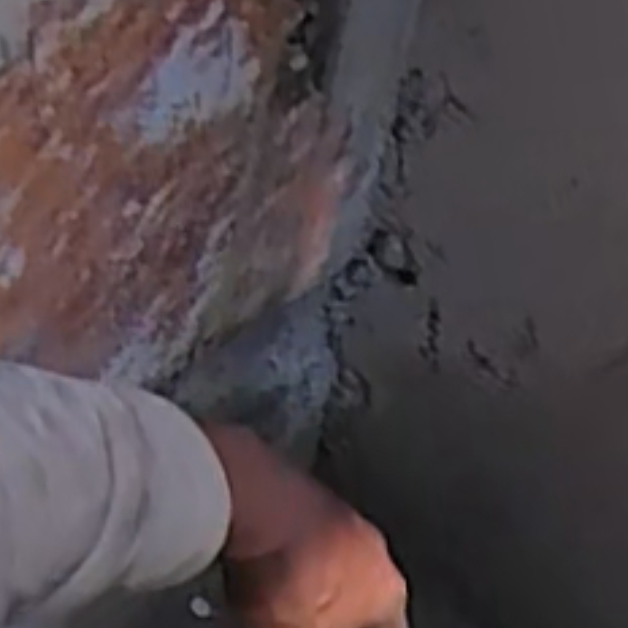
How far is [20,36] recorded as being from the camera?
605 mm

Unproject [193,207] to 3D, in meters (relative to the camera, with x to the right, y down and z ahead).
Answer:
(-0.061, -0.054, 0.773)

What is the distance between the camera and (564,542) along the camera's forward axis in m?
0.979

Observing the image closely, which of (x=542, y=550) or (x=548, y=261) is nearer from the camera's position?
(x=548, y=261)

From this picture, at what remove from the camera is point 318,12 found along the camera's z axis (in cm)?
76.0

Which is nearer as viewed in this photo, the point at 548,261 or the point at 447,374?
the point at 548,261

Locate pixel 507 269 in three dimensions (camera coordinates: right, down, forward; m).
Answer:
(0.111, -0.025, 0.881)

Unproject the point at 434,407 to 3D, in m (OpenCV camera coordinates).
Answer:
(0.078, 0.061, 0.991)

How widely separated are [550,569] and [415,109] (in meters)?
0.334

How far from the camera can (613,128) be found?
79.9 cm

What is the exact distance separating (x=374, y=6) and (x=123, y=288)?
0.195 meters

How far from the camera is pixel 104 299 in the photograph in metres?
0.763

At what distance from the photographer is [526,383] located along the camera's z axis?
0.910 m

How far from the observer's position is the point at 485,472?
99.4 cm

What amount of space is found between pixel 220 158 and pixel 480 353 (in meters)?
0.238

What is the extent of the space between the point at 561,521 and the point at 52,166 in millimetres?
446

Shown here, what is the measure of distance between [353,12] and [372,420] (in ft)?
1.121

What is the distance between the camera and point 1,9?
0.584 metres

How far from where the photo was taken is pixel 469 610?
1.063 m

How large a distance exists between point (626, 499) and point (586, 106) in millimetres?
251
